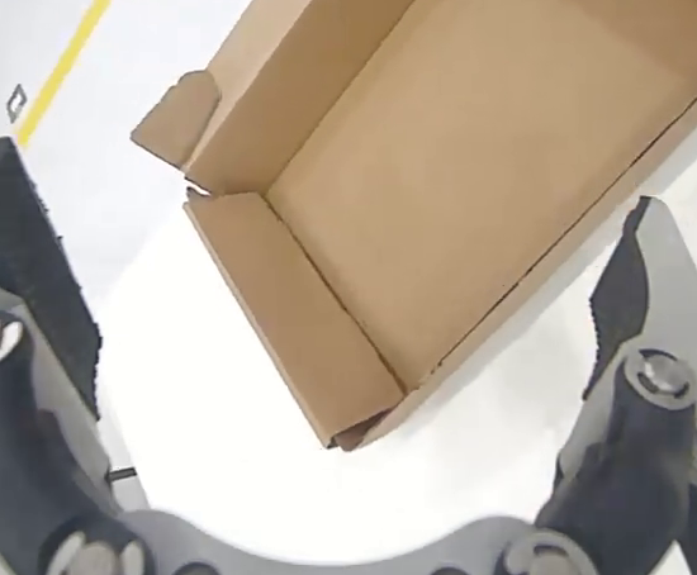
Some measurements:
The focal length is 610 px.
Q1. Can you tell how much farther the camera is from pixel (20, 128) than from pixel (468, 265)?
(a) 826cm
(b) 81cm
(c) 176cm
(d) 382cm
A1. c

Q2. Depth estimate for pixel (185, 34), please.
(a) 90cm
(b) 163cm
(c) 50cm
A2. b

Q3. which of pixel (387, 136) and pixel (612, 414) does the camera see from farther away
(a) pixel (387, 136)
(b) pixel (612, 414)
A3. a

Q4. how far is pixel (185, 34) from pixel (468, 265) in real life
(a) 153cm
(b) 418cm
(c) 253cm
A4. a

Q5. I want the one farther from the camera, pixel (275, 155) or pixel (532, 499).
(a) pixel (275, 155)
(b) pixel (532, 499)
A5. a

